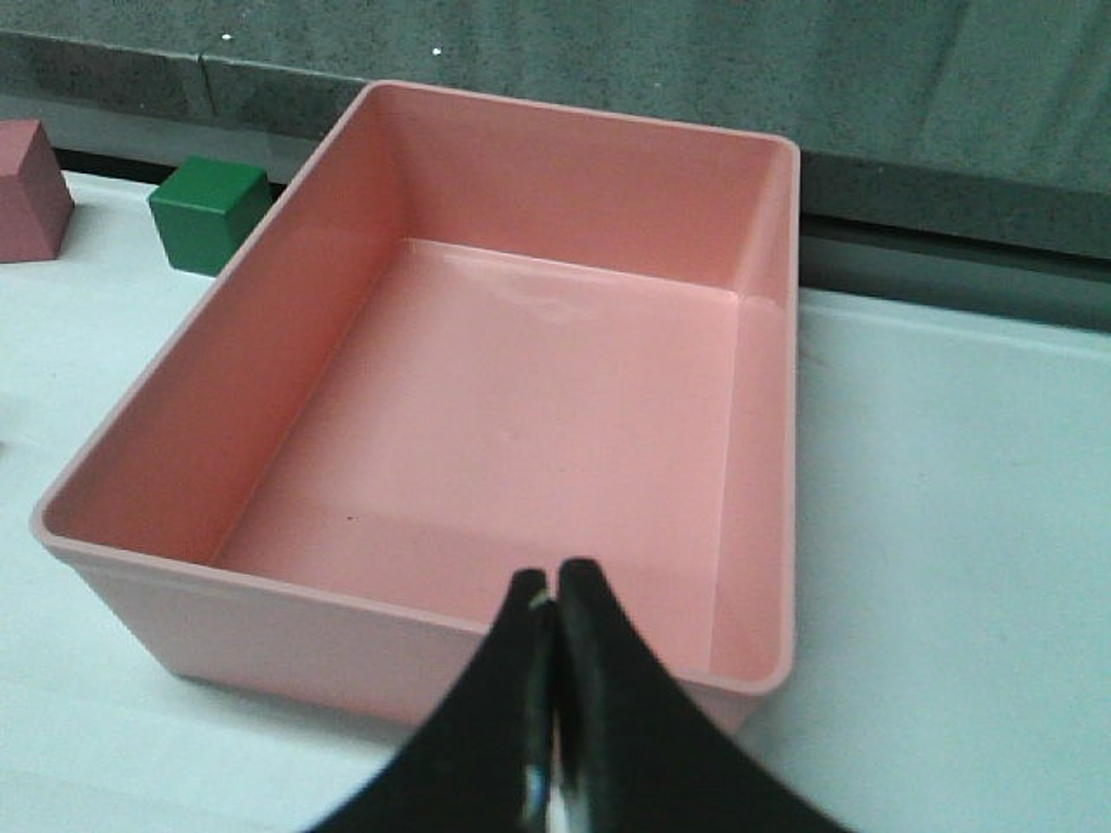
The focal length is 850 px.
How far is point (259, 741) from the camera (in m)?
0.324
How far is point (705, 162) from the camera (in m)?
0.471
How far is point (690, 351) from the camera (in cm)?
48.6
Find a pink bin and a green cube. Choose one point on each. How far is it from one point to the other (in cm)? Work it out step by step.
Pink bin: pixel (495, 347), depth ≈ 47.9 cm
Green cube: pixel (210, 203), depth ≈ 48.0 cm
Offset in the image plane ≈ 17.8 cm
Depth offset = 48.0 − 47.9 = 0.1 cm
Straight-line distance = √(offset in the image plane² + depth offset²) = √(17.8² + 0.1²) = 17.8 cm
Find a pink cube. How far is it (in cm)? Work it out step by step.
Pixel: (37, 203)
Edges: (36, 120), (36, 259)
Size in pixels = 259 − 120 = 139 px
Real size ≈ 8.1 cm
Distance from the camera = focal length × real size ÷ size in pixels = 850 × 8.1 ÷ 139 = 49.5 cm
